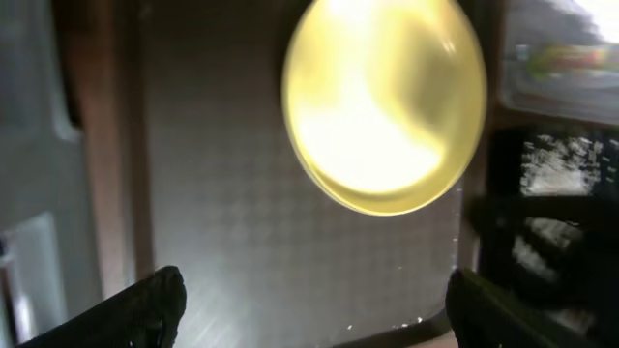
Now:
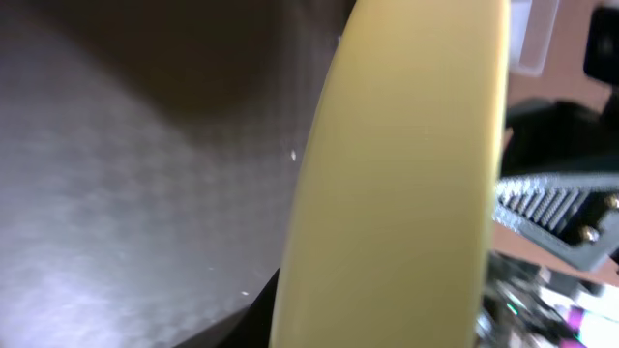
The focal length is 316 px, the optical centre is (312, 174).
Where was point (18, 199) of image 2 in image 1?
[192, 202]
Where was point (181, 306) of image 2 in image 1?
[290, 324]
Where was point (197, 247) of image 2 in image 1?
[311, 270]
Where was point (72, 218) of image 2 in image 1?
[221, 223]
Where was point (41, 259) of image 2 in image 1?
[197, 251]
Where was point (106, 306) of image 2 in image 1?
[233, 305]
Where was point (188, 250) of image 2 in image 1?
[303, 271]
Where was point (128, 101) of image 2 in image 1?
[272, 135]
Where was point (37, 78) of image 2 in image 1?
[217, 116]
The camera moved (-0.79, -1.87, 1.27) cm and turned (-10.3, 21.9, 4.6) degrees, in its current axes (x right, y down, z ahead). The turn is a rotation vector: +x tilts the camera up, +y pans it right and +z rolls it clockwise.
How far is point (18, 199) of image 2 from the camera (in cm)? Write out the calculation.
In image 1: (192, 202)
Lens distortion: small
Without the rotation = (192, 202) rotated by (10.3, -21.9, -4.6) degrees = (22, 162)
Shift in y = 162 - 199 = -37 px
Pixels from centre = 162 - 174 = -12 px
Depth = (focal length * move down - pixels from centre * move ahead) / shift = (316 * (-1.87) - (-12) * 1.27) / (-37) = (-590.92 - (-15.24)) / (-37) = -575.68 / (-37) = 15.6 cm
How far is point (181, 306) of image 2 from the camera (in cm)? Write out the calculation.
In image 1: (290, 324)
Lens distortion: small
Without the rotation = (290, 324) rotated by (10.3, -21.9, -4.6) degrees = (176, 276)
Shift in y = 276 - 306 = -30 px
Pixels from centre = 276 - 174 = 102 px
Depth = (focal length * move down - pixels from centre * move ahead) / shift = (316 * (-1.87) - 102 * 1.27) / (-30) = (-590.92 - 129.54) / (-30) = -720.46 / (-30) = 24.0 cm
